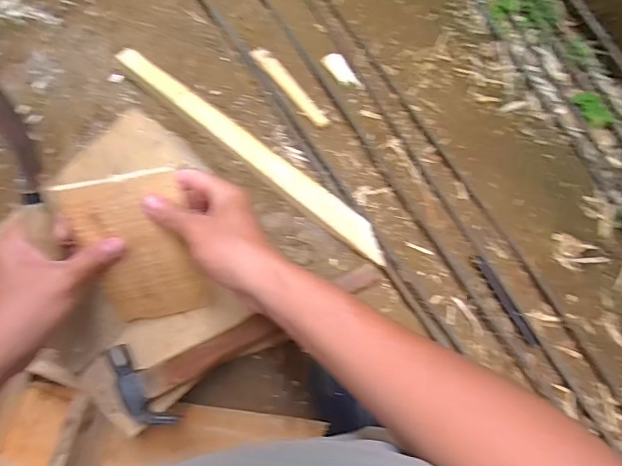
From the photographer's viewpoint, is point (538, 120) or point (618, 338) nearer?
point (618, 338)

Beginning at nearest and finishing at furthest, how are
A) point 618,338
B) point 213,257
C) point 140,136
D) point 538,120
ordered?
point 213,257, point 140,136, point 618,338, point 538,120

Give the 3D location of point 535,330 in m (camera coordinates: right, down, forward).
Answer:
(0.300, 0.131, 0.571)

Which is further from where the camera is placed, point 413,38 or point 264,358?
point 413,38

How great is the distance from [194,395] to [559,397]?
18.23 inches

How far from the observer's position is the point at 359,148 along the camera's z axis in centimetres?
63.2

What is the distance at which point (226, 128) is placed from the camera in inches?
21.65

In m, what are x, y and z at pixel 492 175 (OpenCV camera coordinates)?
(0.265, -0.083, 0.623)

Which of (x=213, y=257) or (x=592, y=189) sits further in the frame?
(x=592, y=189)

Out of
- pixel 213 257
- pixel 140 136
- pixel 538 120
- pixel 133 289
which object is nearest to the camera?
pixel 213 257

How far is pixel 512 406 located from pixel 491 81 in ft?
1.846

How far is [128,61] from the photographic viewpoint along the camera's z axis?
540 millimetres

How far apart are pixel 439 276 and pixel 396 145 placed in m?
0.202

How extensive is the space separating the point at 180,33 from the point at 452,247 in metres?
0.498

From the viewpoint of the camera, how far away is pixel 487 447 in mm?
236

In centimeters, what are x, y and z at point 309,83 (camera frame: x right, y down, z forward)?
(-0.2, -22.4, 63.9)

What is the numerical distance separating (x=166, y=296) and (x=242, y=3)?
485 mm

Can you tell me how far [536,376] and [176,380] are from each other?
45.5 centimetres

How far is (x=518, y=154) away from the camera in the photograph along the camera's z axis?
63.5cm

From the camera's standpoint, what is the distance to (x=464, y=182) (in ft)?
2.032

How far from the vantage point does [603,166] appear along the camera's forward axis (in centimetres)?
62.3

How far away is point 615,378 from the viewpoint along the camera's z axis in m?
0.566

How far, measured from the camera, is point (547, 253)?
60.2 centimetres
